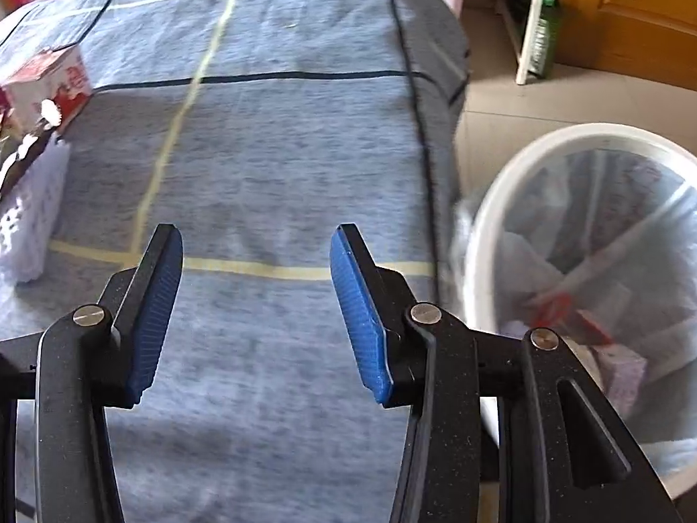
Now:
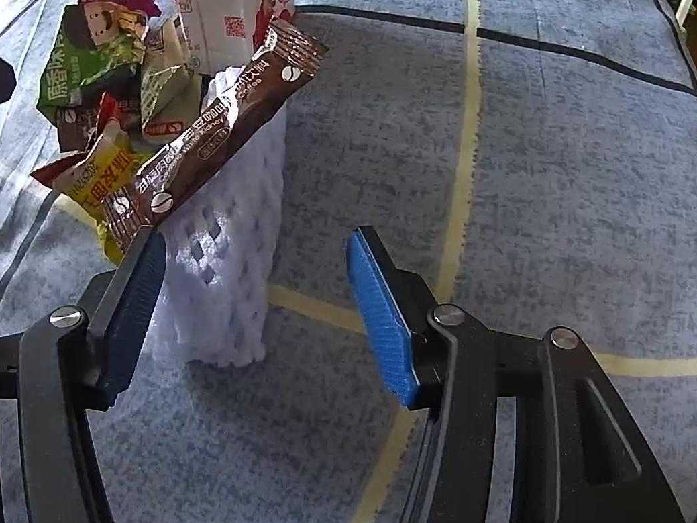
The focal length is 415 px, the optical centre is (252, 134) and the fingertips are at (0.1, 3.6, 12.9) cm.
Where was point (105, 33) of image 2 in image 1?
out of view
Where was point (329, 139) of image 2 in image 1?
[93, 163]
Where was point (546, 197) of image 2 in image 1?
[209, 171]
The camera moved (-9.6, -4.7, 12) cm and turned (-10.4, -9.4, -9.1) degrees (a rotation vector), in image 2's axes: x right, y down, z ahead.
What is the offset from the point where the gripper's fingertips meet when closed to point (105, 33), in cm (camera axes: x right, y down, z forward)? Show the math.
Same point in image 1: out of view, so can't triangulate
Depth by eye ~ 19.9 cm
Right of the camera ~ -7.5 cm
Down from the camera ~ -5.1 cm
From the fingertips = (right, down, depth) - fingertips = (-7.5, -5.1, 19.9) - (0.1, 3.6, 12.9) = (-7.6, -8.7, 7.0) cm
If I closed now, would that point be between the fingertips? no
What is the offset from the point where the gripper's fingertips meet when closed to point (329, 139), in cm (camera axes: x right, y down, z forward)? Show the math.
Same point in image 1: (93, 163)
Lens distortion: too large to triangulate
Depth by eye ~ 17.0 cm
Right of the camera = (x - centre x) * depth / focal length = (329 - 252) * 17.0 / 415 = 3.2 cm
Down from the camera = (y - centre y) * depth / focal length = (139 - 134) * 17.0 / 415 = 0.2 cm
From the fingertips = (right, down, depth) - fingertips = (3.2, 0.2, 17.0) - (0.1, 3.6, 12.9) = (3.1, -3.4, 4.1) cm
If I closed now, would that point be between the fingertips? no
